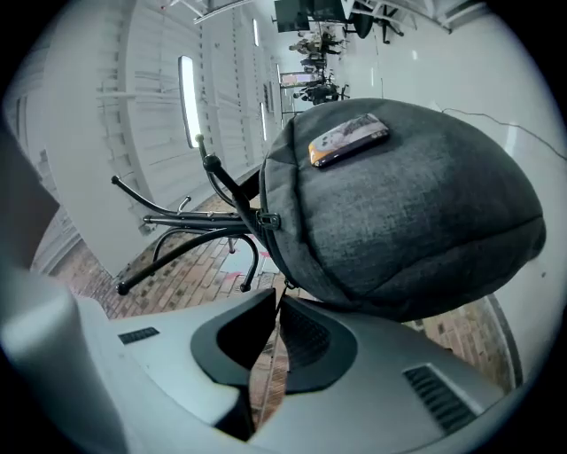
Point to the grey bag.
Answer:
(416,205)

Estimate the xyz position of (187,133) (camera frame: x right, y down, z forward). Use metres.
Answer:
(-1.070, -1.045, 1.139)

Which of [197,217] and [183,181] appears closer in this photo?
[197,217]

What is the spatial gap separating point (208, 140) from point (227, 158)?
1.997ft

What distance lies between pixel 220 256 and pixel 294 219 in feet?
2.505

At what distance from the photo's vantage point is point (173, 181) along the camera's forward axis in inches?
55.17

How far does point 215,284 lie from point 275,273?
300 mm

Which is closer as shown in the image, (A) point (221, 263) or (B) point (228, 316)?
(B) point (228, 316)

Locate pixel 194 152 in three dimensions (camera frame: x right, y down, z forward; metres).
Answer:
(-1.328, -1.107, 1.662)

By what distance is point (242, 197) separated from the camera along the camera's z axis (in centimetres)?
16.1

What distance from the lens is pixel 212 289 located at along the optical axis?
55.6cm

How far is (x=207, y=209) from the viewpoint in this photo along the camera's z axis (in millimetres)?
1260

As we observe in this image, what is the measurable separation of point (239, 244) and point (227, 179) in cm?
71.8

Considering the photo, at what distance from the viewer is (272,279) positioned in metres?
0.595

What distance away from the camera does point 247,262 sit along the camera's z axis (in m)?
0.683

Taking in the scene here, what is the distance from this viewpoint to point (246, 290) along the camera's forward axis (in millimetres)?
243

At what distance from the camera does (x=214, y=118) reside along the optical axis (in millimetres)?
1895

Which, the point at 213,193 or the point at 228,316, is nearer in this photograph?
the point at 228,316
